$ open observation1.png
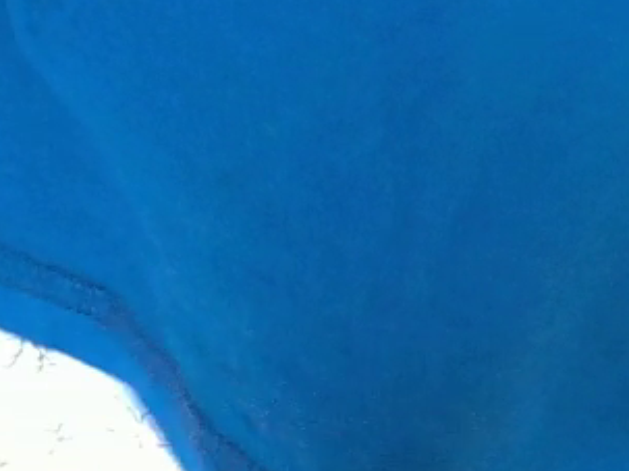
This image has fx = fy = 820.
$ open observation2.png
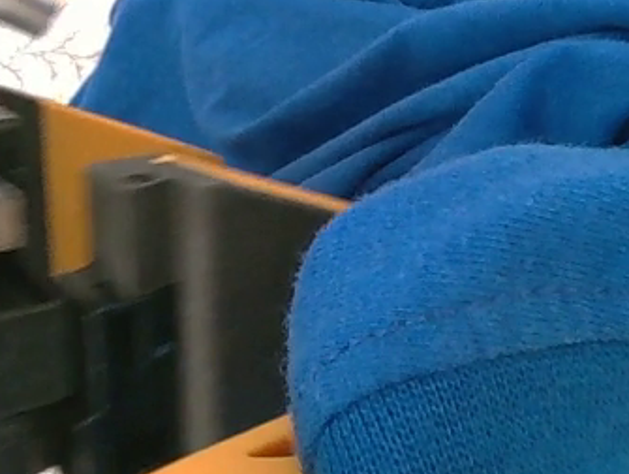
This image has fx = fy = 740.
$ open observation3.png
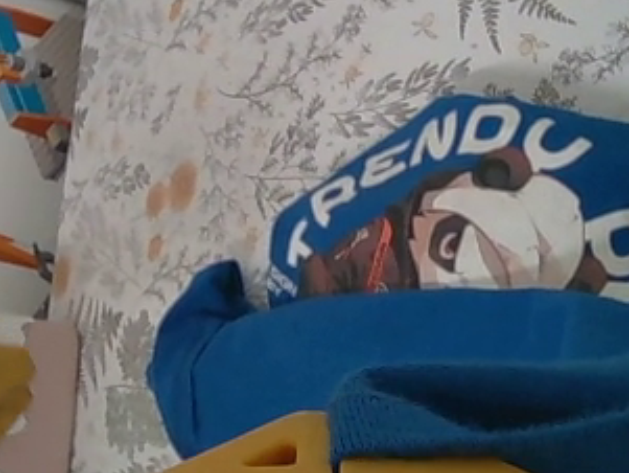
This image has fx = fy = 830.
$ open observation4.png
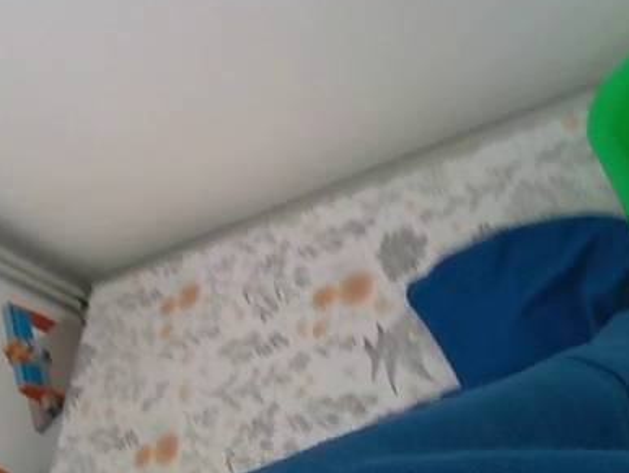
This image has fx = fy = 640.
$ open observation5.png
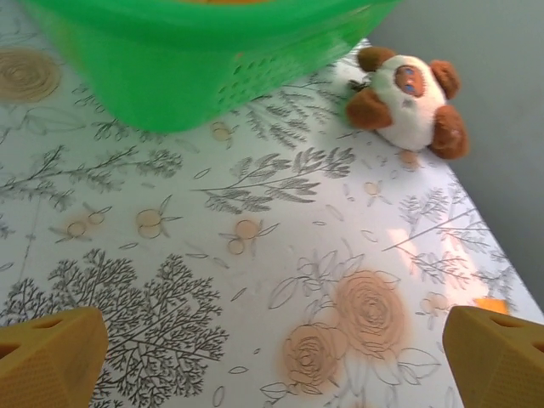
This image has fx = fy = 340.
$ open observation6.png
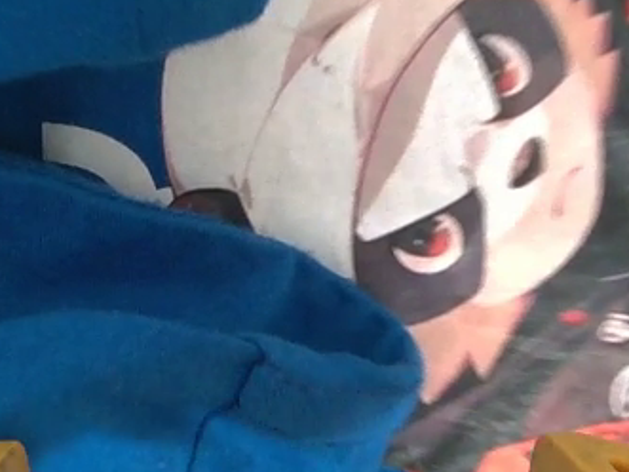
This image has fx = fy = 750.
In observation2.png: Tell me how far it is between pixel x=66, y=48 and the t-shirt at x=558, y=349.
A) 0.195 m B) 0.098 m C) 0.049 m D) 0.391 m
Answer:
D) 0.391 m
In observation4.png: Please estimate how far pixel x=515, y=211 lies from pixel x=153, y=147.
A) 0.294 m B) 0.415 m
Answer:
B) 0.415 m
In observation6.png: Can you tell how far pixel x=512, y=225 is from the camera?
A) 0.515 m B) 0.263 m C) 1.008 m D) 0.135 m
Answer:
D) 0.135 m
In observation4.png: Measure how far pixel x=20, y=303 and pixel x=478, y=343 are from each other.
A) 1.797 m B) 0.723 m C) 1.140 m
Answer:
B) 0.723 m
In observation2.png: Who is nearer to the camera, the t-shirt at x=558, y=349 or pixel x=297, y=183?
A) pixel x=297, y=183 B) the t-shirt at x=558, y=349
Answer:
B) the t-shirt at x=558, y=349
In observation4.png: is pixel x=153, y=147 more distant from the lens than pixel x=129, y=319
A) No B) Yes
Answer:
A) No
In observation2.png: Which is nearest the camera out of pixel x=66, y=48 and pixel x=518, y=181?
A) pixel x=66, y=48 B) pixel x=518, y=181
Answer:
B) pixel x=518, y=181
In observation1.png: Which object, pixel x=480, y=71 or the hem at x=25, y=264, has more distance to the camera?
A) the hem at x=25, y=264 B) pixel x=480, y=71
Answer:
A) the hem at x=25, y=264
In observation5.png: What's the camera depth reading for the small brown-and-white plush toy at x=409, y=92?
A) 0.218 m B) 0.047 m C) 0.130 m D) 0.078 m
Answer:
A) 0.218 m
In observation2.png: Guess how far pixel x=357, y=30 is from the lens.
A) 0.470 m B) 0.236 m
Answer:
B) 0.236 m
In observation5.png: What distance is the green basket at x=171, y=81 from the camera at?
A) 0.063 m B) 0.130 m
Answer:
B) 0.130 m
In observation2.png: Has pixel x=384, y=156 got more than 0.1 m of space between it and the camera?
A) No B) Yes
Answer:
B) Yes
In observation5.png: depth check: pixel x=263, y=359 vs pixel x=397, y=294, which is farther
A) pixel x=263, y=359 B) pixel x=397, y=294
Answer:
B) pixel x=397, y=294
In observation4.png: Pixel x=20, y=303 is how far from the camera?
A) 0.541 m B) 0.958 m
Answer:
B) 0.958 m
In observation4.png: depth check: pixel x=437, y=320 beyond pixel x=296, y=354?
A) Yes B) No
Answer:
B) No
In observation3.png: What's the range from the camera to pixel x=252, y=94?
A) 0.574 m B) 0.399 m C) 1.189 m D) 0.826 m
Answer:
A) 0.574 m
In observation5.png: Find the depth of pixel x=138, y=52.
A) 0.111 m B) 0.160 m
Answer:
A) 0.111 m
